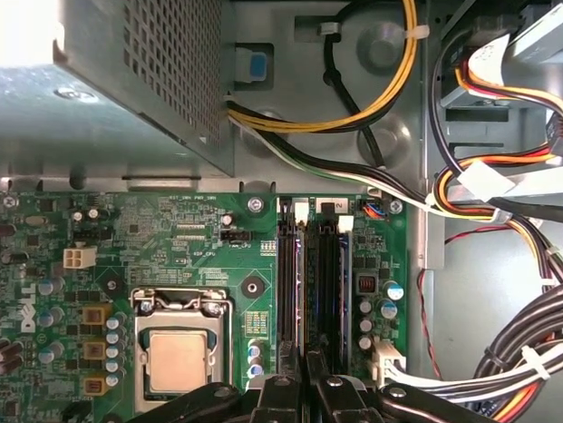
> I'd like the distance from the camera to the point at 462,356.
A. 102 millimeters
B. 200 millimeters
B.
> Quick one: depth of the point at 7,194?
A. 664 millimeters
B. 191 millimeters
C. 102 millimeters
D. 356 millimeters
B.
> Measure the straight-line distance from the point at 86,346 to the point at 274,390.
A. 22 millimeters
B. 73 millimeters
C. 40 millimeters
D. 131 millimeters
D.
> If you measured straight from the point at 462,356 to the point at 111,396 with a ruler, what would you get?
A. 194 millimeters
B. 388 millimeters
A.
